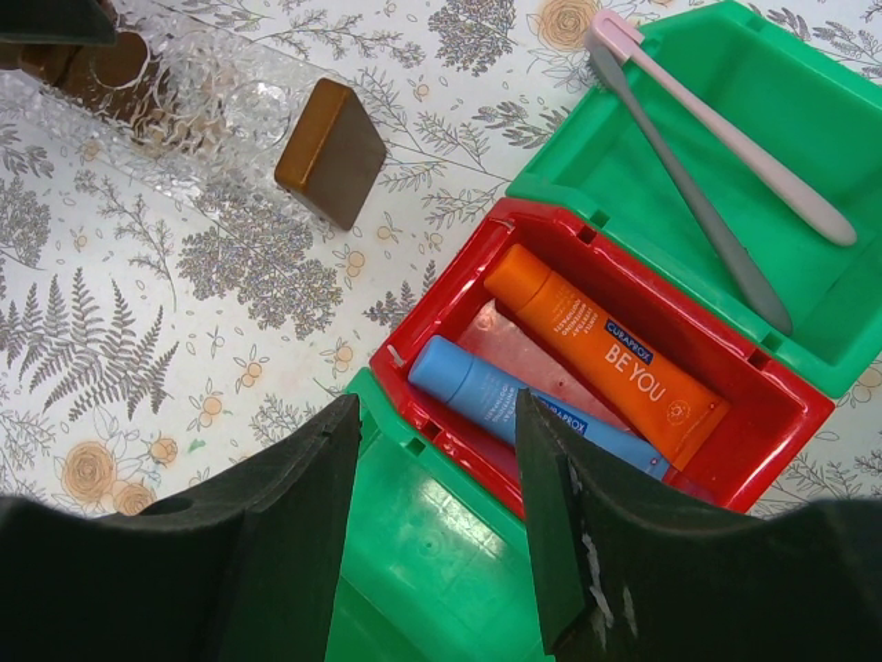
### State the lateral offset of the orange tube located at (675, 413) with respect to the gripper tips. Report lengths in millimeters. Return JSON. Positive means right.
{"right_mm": 125}

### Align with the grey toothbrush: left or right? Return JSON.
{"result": "right"}

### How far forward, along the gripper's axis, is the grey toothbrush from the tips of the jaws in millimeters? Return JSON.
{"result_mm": 133}

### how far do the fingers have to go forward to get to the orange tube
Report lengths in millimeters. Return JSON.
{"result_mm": 72}

